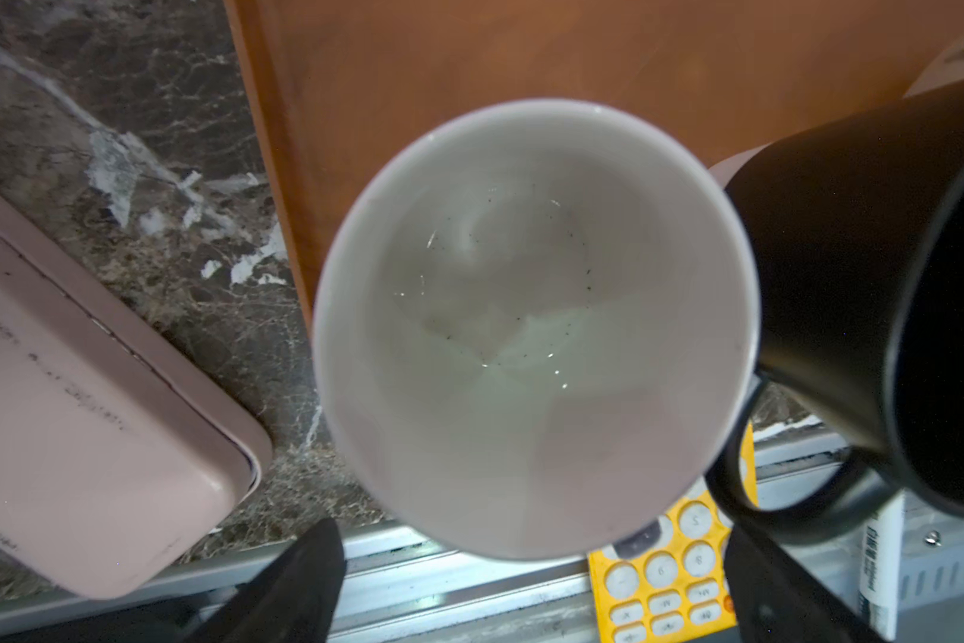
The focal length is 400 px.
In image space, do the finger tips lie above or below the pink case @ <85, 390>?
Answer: Below.
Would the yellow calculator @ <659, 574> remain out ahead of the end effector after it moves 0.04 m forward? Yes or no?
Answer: Yes.
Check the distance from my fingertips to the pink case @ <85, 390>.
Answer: Approximately 0.139 m.
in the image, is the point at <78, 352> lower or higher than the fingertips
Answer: Higher.
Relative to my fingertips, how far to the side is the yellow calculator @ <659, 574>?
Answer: 0.063 m right.
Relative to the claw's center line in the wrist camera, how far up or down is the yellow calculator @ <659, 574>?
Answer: 0.101 m down.
